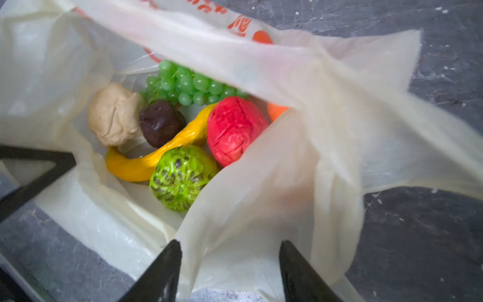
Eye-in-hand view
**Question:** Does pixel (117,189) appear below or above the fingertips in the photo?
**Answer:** Above

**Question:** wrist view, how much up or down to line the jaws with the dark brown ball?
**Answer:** Up 0.026 m

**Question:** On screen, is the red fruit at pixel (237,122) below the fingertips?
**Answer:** No

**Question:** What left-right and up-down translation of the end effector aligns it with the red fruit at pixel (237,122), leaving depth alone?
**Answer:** Right 0.007 m, up 0.038 m

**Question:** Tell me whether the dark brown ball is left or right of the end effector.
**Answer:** Left

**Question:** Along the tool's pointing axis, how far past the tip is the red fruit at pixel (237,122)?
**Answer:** 0.094 m

